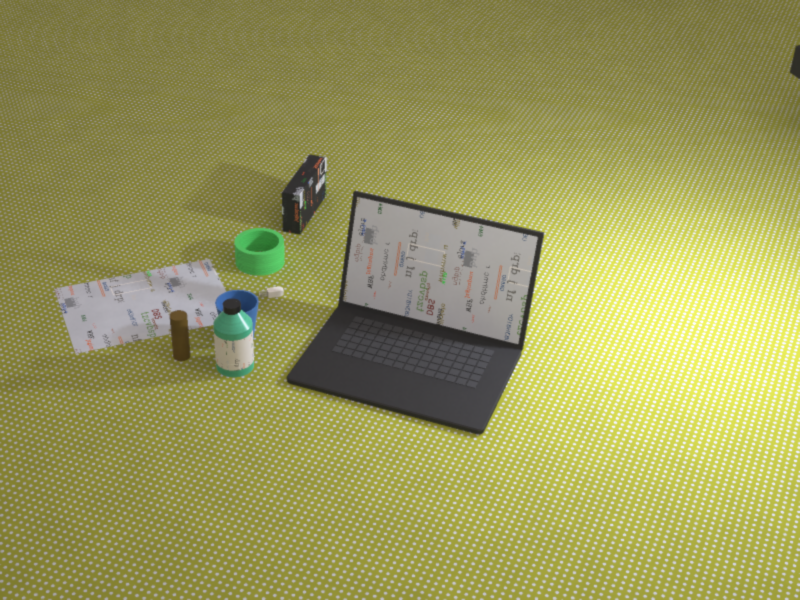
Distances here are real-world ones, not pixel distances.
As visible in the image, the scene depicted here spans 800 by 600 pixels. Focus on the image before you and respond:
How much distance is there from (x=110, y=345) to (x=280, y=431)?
381 millimetres

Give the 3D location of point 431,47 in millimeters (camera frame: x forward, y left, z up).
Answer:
(3269, -82, 660)

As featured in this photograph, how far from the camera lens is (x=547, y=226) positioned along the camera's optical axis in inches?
100.96

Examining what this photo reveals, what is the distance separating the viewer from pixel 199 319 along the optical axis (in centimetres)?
226.5

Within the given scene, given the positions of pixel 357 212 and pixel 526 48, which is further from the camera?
pixel 526 48

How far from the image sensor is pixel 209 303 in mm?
2307

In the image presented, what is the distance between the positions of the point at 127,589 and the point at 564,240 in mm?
1177

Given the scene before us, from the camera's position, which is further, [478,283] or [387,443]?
[478,283]

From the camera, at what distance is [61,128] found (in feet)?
9.323

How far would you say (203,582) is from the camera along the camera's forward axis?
69.31 inches

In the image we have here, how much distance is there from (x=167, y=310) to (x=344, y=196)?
1.720ft

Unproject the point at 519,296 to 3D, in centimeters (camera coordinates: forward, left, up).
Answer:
(217.9, -20.8, 0.6)

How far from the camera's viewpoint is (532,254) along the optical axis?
2153 millimetres

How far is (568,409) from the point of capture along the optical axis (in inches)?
82.40

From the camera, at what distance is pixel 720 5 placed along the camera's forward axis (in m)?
3.569

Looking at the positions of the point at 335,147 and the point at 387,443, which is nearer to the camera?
the point at 387,443

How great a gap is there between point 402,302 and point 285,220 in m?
0.375

